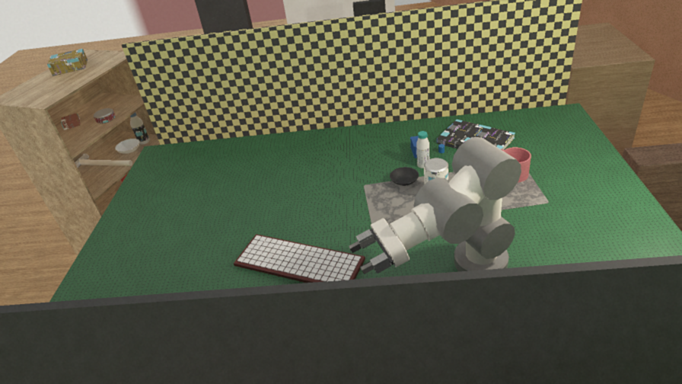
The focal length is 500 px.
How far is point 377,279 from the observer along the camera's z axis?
3.051ft

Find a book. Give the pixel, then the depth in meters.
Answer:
(471, 130), 1.848 meters

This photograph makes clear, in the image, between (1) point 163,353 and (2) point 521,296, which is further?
(1) point 163,353

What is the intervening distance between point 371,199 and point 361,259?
0.941ft

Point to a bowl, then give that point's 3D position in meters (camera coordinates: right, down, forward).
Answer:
(404, 176), at (0.215, -0.053, 1.697)

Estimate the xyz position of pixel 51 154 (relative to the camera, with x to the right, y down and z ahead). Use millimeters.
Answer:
(-1163, -151, 2014)

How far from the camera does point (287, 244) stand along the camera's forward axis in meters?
1.48

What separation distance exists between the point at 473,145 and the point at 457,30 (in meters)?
0.96

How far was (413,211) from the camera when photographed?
1123mm

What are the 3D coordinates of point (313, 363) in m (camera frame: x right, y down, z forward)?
(-0.059, 0.364, 1.065)

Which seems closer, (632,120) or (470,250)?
(470,250)

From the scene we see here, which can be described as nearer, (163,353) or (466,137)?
(163,353)

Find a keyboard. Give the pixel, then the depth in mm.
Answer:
(298, 260), 1415 mm

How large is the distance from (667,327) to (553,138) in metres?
0.93

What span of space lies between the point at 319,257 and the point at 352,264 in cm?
10.4

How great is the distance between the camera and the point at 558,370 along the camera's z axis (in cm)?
106.9

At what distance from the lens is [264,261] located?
1431 millimetres

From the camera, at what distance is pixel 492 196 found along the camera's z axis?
1132 mm

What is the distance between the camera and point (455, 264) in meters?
1.34

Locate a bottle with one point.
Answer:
(422, 149)

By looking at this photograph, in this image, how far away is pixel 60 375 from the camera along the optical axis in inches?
43.37
